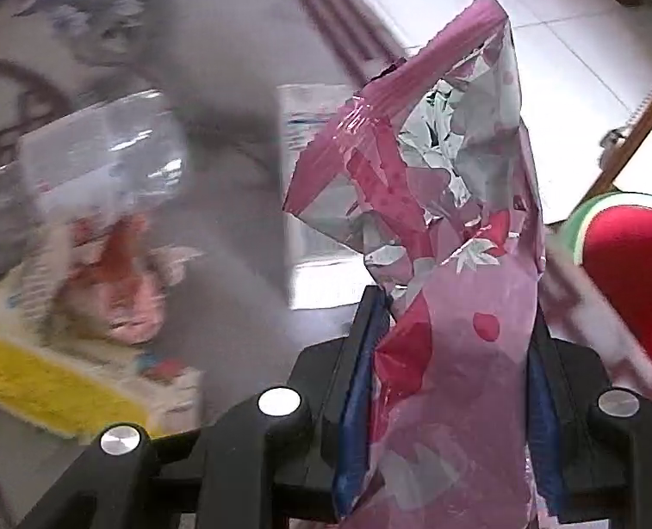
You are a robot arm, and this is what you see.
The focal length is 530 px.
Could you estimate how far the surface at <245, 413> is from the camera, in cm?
8.5 centimetres or so.

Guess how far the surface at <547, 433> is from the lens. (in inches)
Depth: 3.0 inches.

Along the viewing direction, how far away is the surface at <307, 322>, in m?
Estimated at 0.278 metres.

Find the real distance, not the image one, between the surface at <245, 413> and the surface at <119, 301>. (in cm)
About 16.4 centimetres, straight-line.

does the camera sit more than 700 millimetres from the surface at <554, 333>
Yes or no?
No

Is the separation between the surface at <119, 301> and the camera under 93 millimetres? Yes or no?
No

